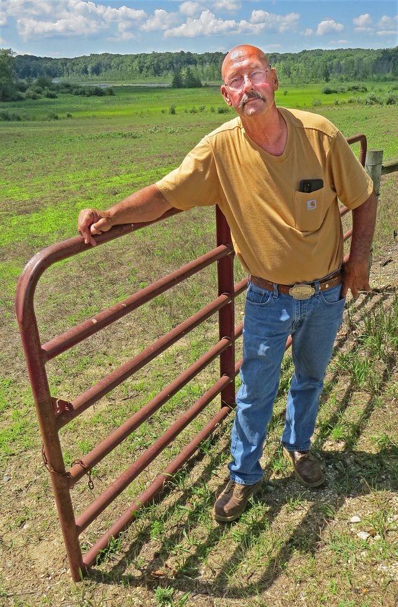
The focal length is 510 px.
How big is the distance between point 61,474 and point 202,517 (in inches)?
34.7

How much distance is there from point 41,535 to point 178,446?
0.92 m

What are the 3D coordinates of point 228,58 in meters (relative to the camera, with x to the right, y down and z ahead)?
(0.12, -1.00, 2.07)

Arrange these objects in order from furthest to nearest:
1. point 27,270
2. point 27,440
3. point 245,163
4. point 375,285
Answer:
point 375,285 → point 27,440 → point 245,163 → point 27,270

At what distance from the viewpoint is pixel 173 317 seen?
5.18 metres

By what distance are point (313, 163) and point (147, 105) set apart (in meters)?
71.8

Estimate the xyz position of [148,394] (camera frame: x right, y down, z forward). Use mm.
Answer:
(-389, 698, 3877)

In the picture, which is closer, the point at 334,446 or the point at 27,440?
the point at 334,446

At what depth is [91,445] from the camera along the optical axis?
3.38 metres

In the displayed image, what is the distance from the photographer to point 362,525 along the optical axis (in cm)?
234

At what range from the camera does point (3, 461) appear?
3.33m

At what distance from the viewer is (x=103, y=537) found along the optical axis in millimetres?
2316

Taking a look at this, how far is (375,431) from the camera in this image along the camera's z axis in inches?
114

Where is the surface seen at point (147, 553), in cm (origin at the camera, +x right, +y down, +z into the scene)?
(-24, 116, 235)

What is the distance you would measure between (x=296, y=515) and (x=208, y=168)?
1.68 m

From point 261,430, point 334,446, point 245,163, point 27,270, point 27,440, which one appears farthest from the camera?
point 27,440

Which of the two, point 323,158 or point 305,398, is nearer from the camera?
point 323,158

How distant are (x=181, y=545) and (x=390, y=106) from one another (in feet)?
165

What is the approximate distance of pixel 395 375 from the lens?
10.9ft

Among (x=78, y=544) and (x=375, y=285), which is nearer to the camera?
(x=78, y=544)

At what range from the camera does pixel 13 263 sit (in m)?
8.64

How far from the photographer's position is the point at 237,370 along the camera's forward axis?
3.20m

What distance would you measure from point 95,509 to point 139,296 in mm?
930
